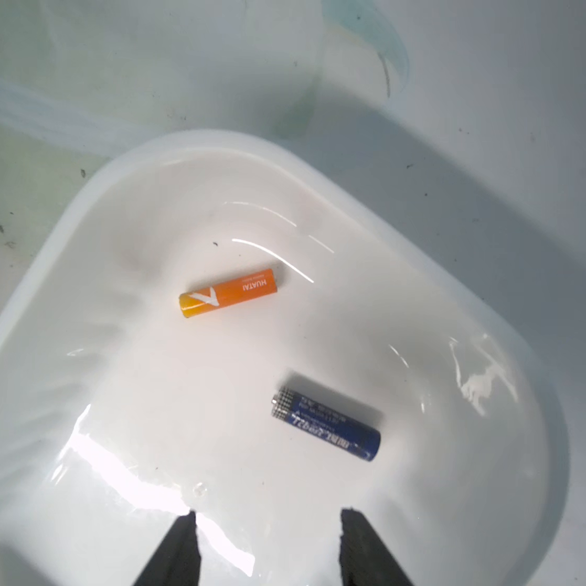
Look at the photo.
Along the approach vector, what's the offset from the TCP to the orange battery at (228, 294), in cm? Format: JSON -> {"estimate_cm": 8.1}
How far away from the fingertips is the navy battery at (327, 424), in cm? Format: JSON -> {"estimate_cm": 7.0}
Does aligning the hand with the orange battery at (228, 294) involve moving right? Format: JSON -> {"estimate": false}
